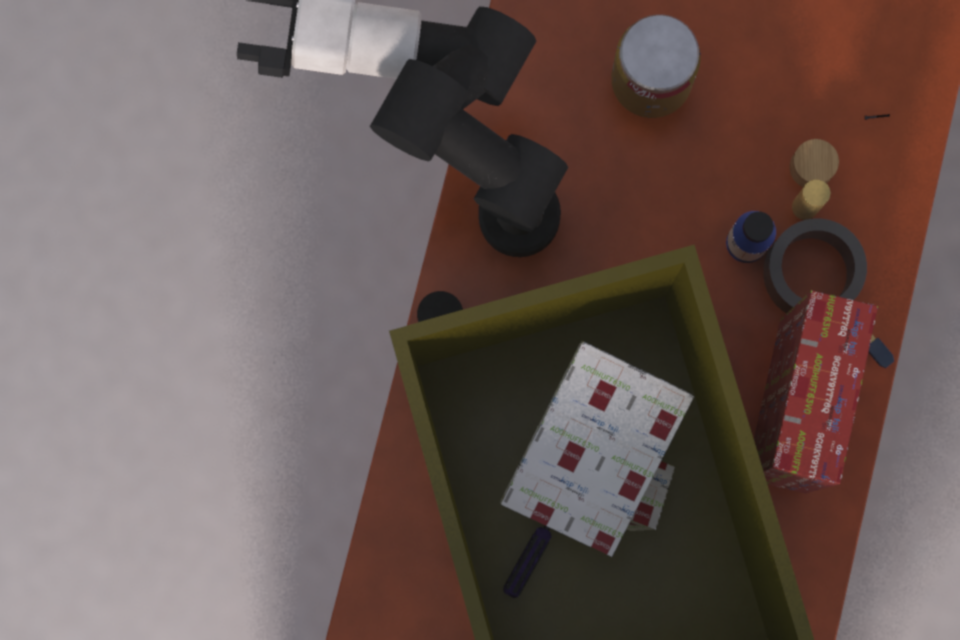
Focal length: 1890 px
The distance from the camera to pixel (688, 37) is 1.93 m.
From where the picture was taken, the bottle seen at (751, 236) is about 1.91 m away.
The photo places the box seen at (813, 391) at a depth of 1.78 m.
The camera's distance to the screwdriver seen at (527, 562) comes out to 1.95 m.
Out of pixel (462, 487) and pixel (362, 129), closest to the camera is pixel (462, 487).
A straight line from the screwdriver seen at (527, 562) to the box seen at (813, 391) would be 0.36 m long.
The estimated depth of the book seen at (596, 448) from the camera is 1.85 m.
